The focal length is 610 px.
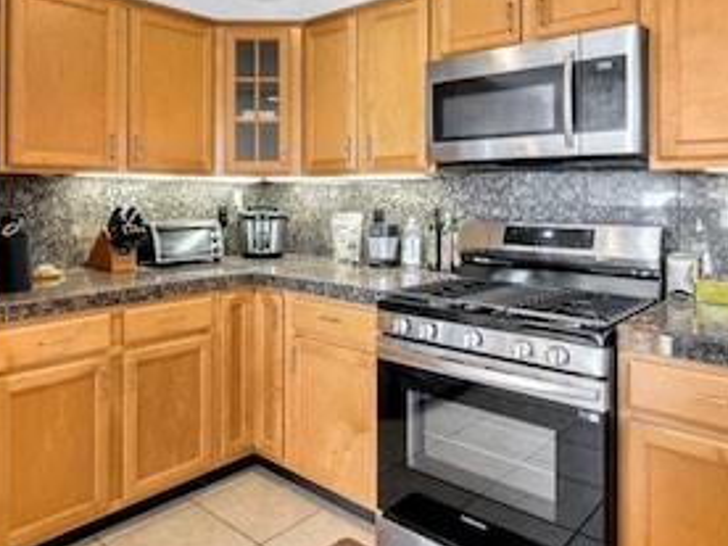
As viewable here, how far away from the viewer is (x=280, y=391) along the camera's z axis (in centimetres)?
281

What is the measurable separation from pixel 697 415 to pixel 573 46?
1.22 m

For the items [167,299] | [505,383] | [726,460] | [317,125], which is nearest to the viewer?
[726,460]

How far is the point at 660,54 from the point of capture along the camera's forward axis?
203cm

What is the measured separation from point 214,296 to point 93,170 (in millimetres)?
772

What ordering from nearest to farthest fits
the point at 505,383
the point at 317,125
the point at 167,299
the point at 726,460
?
the point at 726,460
the point at 505,383
the point at 167,299
the point at 317,125

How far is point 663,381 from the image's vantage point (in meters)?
1.78

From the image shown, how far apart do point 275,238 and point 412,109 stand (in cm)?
109

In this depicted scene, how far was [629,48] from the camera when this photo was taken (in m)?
2.01

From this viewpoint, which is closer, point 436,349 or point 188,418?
point 436,349

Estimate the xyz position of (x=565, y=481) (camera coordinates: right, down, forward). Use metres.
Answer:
(0.57, 0.58, 1.95)

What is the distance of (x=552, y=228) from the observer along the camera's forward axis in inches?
100

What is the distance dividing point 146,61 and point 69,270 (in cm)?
104

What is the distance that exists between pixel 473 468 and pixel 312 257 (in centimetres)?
164

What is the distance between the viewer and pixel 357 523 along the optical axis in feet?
8.67

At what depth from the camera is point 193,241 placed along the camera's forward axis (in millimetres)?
3012

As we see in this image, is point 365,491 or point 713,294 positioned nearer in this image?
point 713,294

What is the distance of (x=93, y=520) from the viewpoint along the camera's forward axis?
7.94 feet

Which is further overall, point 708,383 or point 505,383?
point 505,383

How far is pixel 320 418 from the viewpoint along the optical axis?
2681mm

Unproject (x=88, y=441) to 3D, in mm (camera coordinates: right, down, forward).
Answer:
(-1053, 610, 2320)

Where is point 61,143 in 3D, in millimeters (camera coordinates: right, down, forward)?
(-1288, -560, 2421)

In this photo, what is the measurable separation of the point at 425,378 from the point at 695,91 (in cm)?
130
